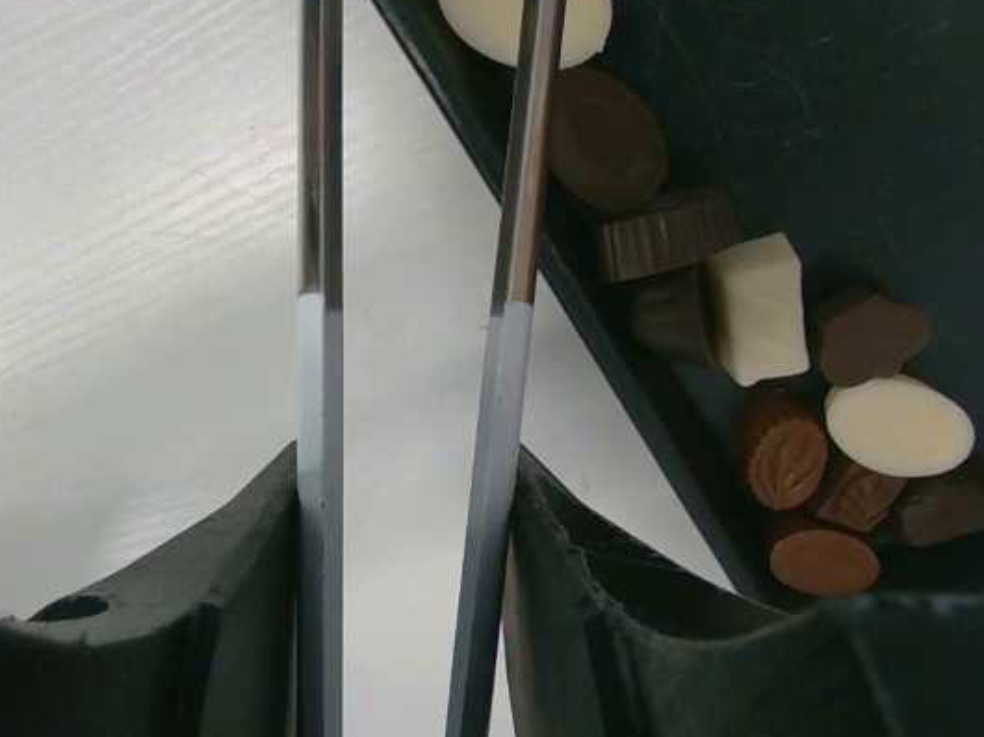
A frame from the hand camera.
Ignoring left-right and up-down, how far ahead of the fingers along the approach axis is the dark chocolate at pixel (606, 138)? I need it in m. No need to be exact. Roughly 0.08 m
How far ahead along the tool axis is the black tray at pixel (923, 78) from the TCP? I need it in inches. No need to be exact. Roughly 4 in
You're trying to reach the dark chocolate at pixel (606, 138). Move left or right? Right
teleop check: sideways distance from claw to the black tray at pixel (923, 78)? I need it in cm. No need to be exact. 12 cm to the right
